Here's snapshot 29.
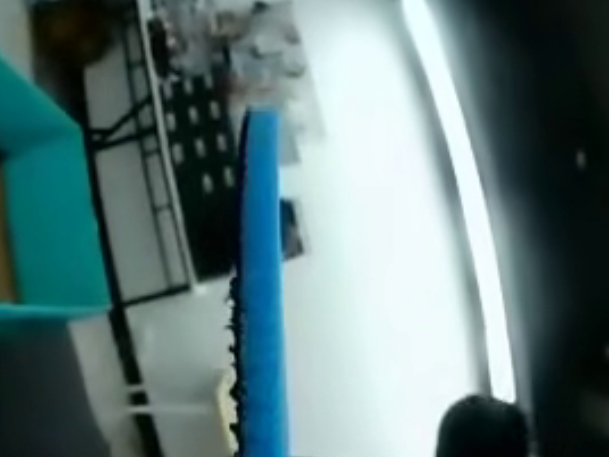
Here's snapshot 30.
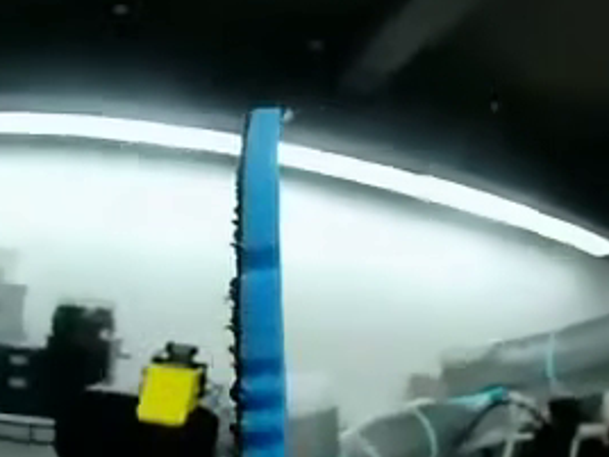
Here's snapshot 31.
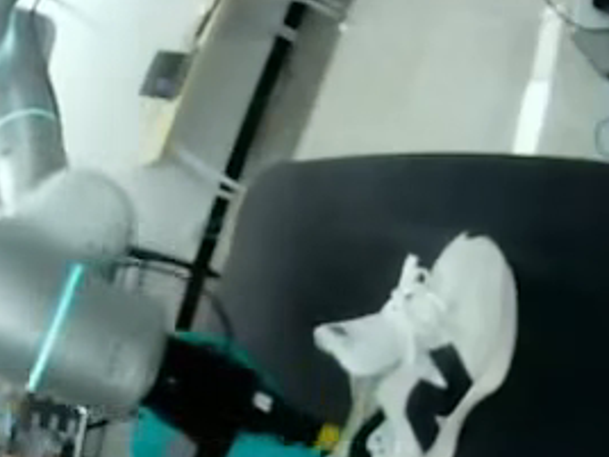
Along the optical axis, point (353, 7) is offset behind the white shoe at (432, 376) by 8.3 feet.
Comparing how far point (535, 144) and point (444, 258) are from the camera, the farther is point (535, 144).
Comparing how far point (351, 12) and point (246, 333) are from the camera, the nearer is point (246, 333).
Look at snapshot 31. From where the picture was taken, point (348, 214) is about 2.4 feet away.
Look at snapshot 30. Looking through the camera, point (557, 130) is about 11.5 feet away.
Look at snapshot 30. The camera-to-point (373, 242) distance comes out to 11.4 feet.
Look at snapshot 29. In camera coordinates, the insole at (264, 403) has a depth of 0.2 feet.
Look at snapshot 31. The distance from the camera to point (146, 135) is 10.0 feet.
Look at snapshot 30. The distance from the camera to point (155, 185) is 10.1 feet.
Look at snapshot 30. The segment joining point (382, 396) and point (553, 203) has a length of 7.1 feet.
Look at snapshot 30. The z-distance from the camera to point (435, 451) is 1.6 feet.
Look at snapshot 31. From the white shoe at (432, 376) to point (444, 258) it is 0.4 feet.
